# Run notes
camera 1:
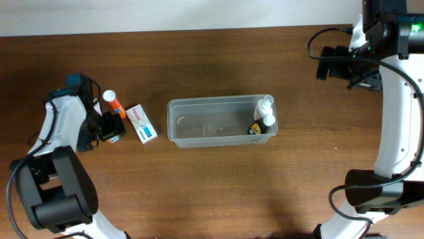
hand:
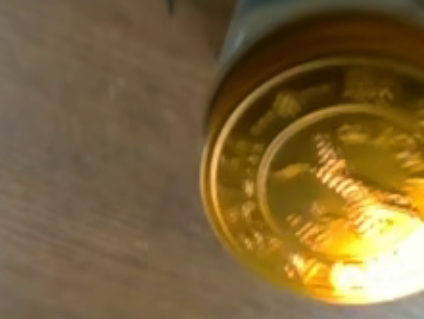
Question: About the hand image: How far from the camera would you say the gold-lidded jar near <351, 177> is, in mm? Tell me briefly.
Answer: 76 mm.

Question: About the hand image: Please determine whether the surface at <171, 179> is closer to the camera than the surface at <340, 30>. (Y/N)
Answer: N

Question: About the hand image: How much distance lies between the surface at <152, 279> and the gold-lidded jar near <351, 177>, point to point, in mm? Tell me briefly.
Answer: Looks like 90 mm.

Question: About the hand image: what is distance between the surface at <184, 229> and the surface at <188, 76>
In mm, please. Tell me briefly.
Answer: 39 mm or so.

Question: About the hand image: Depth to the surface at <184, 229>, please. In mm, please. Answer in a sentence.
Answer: It's about 147 mm away.

